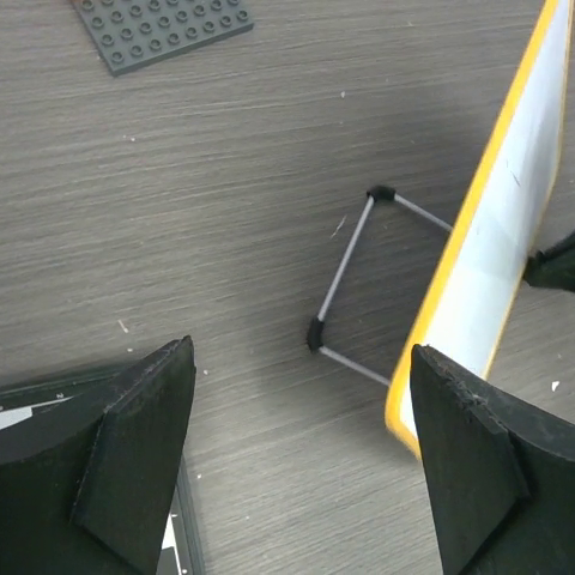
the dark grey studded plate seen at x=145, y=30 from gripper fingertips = 36.7 cm
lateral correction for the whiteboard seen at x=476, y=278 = right
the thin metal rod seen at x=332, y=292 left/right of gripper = right
